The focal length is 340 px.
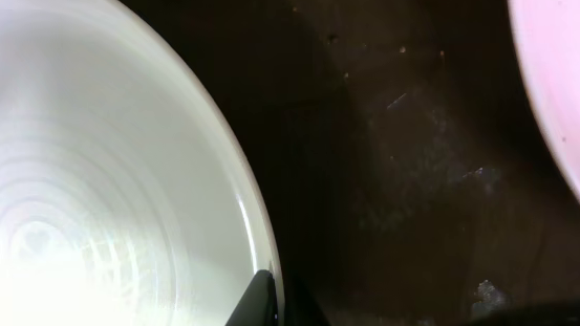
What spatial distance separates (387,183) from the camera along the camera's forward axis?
93 millimetres

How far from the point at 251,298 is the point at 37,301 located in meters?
0.103

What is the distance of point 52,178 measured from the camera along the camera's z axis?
4.45 inches

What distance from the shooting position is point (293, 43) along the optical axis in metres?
0.093

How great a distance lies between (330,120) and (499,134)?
4.2 centimetres

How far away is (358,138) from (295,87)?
0.022m

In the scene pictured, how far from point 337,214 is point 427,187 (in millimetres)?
25

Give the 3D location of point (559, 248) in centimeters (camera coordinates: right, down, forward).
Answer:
(6.6, 2.1, 8.6)

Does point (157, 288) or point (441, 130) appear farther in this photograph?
point (157, 288)

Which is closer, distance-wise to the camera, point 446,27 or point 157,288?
point 446,27

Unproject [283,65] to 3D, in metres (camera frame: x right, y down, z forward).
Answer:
(-0.002, -0.027, 0.094)

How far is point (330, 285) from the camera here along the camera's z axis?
10.0cm

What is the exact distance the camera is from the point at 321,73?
9.2cm

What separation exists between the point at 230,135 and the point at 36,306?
0.346 ft

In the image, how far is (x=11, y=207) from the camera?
4.71 inches

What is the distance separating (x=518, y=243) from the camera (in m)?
0.087

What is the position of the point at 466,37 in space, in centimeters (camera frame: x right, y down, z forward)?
(4.3, -3.1, 8.3)

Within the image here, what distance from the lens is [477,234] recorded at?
0.293 ft

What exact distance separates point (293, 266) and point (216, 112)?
0.167 ft

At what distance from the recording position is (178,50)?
0.100 meters
